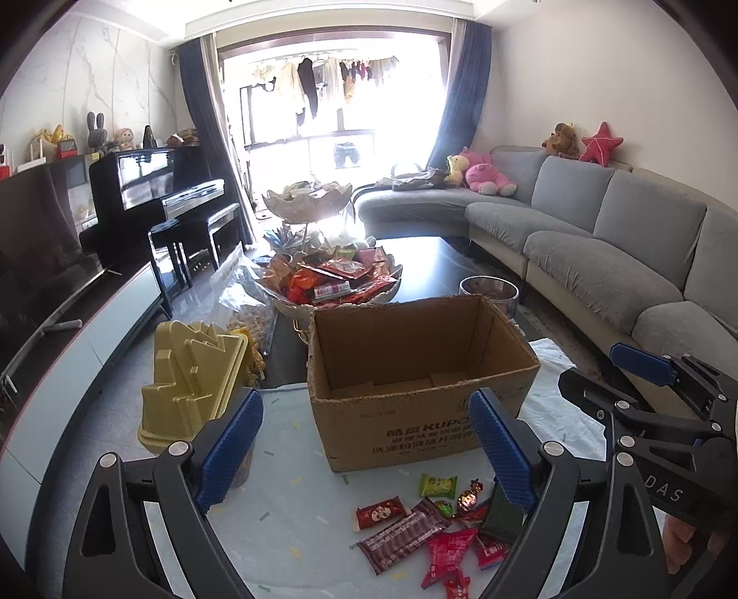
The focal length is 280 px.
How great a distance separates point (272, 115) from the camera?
10.214ft

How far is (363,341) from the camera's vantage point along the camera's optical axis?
0.379m

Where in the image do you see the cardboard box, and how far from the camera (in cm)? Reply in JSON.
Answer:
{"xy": [415, 382], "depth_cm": 42.9}

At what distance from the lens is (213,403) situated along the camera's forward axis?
0.279 m

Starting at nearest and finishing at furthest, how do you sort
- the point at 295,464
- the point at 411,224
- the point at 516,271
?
the point at 295,464
the point at 516,271
the point at 411,224

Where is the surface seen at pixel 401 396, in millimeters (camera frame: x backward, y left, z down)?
(-236, -31, 72)

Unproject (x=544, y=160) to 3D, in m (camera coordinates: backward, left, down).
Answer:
(-1.618, -1.378, -1.178)

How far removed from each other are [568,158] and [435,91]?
6.625 feet

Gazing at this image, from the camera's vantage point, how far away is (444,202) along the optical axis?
1.778 metres

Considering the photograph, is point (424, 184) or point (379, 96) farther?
point (379, 96)

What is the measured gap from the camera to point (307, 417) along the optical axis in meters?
0.392

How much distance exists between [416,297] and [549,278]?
808mm

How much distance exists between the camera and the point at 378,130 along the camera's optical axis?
3.368m

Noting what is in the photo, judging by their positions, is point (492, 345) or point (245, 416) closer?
point (245, 416)

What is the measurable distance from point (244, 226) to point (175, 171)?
84.4 centimetres

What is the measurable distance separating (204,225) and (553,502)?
2075mm

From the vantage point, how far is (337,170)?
3764 millimetres

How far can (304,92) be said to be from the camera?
7.676 feet
